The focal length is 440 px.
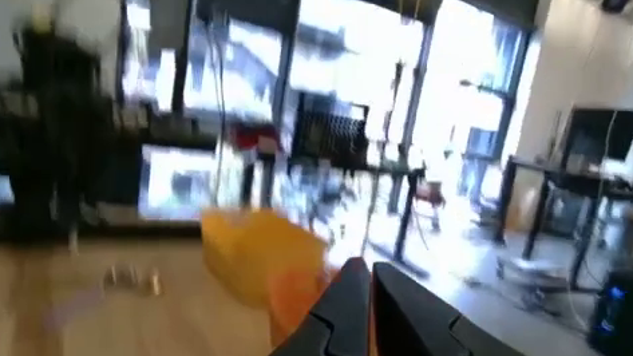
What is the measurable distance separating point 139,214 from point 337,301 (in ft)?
2.65

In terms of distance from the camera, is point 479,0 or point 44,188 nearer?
point 44,188

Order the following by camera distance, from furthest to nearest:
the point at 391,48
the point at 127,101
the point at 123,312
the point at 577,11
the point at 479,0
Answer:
the point at 577,11, the point at 479,0, the point at 391,48, the point at 127,101, the point at 123,312

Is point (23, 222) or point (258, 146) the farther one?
point (258, 146)

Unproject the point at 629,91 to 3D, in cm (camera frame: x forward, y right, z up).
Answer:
(483.7, 362.4, 100.0)

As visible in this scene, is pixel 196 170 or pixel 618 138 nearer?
pixel 618 138

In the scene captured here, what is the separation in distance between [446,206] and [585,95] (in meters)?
2.31

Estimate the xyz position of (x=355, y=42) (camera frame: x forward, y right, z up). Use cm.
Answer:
(408.6, 36.8, 126.0)

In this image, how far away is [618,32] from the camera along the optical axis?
495.0 centimetres

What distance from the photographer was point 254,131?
2.72 metres

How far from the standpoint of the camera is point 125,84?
9.739ft

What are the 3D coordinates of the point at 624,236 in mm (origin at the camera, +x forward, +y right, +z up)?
(2819, 2111, -398)

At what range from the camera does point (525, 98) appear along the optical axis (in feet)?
16.60

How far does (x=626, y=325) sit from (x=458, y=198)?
2.83m

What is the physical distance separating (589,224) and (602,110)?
0.81m

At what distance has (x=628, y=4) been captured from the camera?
15.895ft

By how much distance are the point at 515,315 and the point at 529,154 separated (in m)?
3.03

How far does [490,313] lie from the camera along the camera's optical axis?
2.74m

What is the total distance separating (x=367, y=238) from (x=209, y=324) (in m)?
3.24

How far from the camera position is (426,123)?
4.72 metres

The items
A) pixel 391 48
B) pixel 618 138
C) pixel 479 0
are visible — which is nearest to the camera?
pixel 618 138

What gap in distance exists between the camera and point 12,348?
1.326 ft

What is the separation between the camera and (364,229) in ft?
12.88
